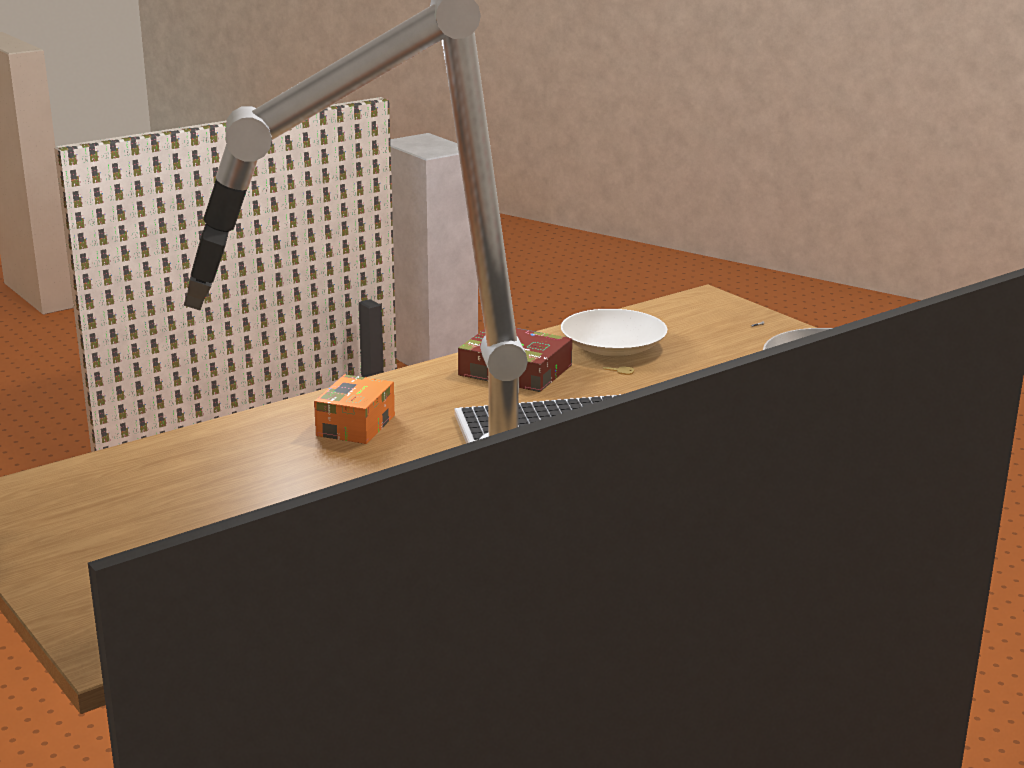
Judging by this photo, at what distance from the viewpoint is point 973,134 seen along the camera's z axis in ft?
16.83

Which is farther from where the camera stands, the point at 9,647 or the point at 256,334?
the point at 256,334

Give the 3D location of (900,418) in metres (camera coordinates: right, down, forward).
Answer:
(0.577, 0.051, 2.182)

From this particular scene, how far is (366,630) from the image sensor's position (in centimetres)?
168.1

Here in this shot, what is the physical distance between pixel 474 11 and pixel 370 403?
633mm

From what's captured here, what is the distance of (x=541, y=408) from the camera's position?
7.566 ft

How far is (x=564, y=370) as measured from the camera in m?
2.48

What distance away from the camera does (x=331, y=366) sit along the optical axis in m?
4.04

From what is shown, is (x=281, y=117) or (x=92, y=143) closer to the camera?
(x=281, y=117)

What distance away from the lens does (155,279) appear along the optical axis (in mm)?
3631

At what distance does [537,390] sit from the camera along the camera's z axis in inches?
94.69

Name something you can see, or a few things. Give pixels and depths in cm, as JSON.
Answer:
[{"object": "bowl", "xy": [614, 331], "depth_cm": 263.6}]

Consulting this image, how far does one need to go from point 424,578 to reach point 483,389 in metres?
0.74

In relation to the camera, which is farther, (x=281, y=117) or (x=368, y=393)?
(x=368, y=393)

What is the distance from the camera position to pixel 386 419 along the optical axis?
2286 millimetres

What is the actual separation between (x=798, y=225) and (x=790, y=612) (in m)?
3.64

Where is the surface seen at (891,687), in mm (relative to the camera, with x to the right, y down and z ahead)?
(625, 500, 2421)

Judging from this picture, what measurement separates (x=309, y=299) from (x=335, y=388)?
5.547 ft
